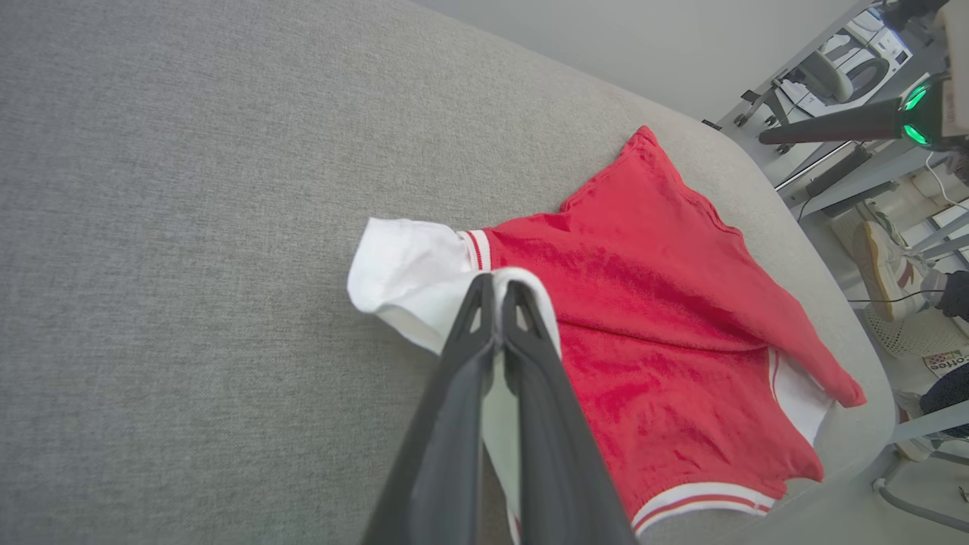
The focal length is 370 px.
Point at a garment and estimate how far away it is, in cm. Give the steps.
Location: (687, 334)
Edges: (560, 210), (779, 498)
Size in pixels = sqrt((779 - 560)**2 + (498 - 210)**2) = 362 px
True size ~ 24.9 cm
Distance from the camera = focal length * true size / size in pixels = 370 * 24.9 / 362 = 25.5 cm
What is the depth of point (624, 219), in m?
0.299
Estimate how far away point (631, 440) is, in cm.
20.8
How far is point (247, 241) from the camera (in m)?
0.169
